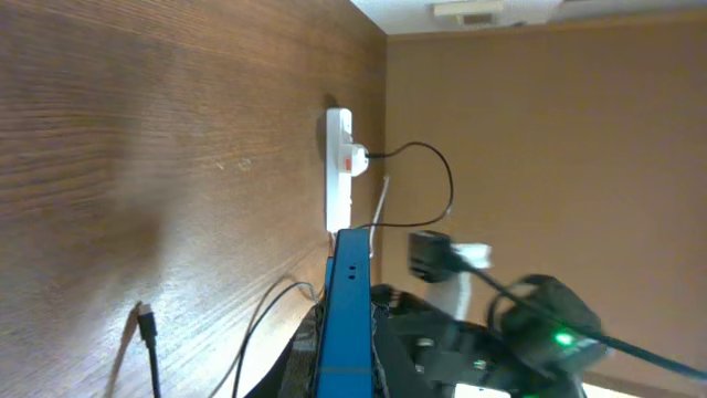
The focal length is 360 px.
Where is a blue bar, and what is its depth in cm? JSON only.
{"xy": [345, 372], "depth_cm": 7.0}
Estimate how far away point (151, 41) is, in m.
0.26
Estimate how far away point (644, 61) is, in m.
0.73
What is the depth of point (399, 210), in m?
1.00
